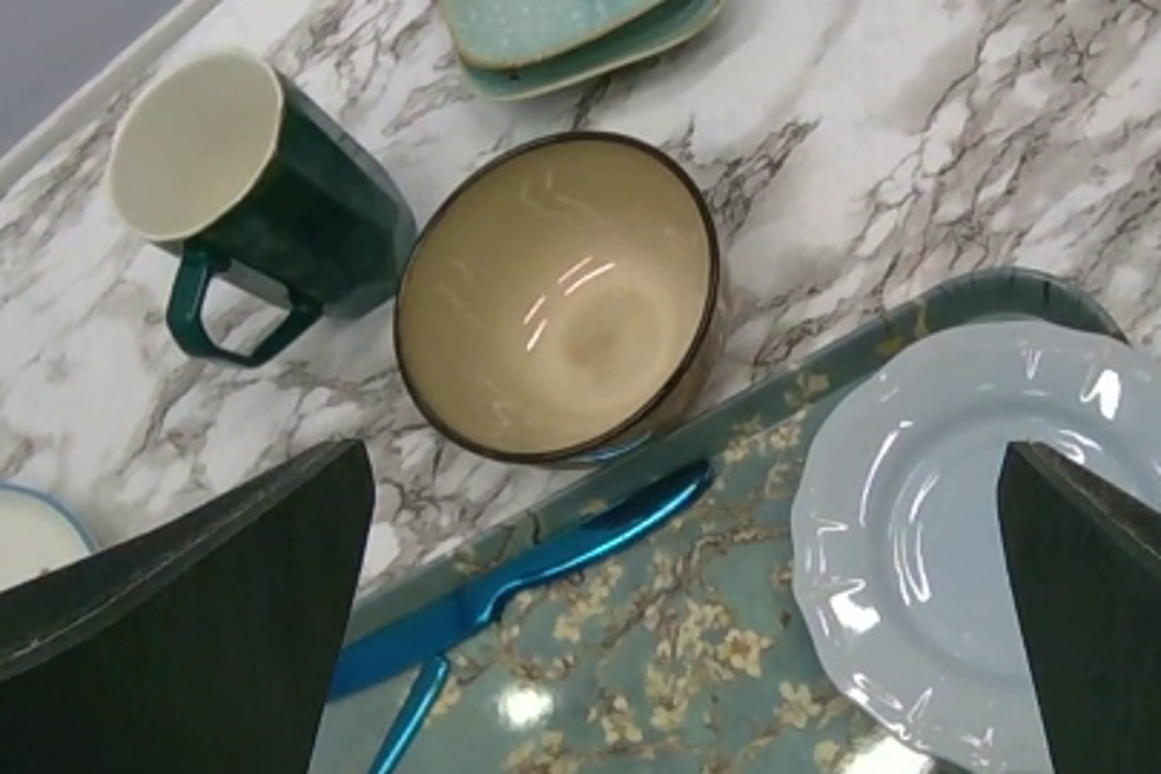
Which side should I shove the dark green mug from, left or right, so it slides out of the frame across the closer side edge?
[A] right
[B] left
A

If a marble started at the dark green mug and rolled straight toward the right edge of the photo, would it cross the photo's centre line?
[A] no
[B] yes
B

